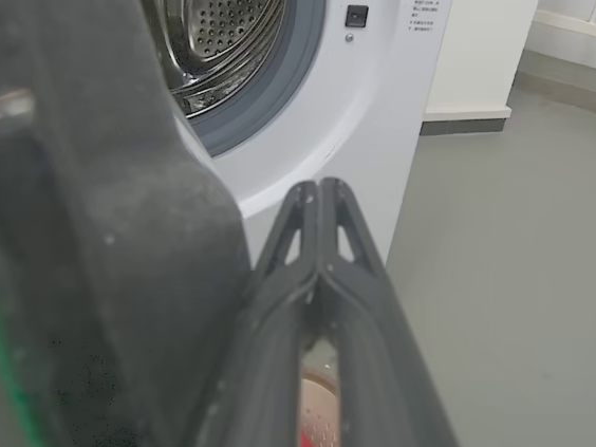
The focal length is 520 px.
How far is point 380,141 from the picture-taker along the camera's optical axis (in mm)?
580

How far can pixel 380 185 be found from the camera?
2.043 ft

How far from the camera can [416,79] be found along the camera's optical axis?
54.0 centimetres

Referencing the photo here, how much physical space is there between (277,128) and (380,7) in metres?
0.165

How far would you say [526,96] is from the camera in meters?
1.640

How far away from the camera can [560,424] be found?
0.722 metres

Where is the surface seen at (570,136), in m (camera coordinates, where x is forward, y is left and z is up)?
(1.423, -0.773, 0.244)

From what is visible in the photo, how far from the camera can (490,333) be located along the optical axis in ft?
2.758

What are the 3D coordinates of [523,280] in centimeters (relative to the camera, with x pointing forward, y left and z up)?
(94.3, -40.9, -10.4)

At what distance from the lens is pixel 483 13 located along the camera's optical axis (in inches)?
46.99

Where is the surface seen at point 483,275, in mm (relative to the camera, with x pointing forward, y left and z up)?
(949, -336, -95)

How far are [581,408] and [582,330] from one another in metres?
0.159

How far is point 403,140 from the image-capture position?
1.923 feet

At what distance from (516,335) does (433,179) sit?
449 millimetres

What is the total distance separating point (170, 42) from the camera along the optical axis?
0.836 m

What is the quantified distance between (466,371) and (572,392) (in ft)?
0.514

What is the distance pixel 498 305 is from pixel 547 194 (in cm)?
42.3
